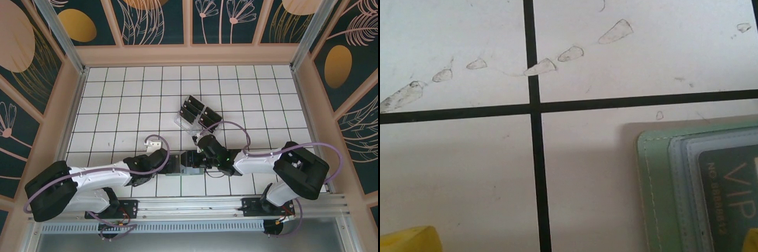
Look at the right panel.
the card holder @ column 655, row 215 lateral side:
Right.
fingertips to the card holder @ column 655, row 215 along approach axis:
0.02 meters.
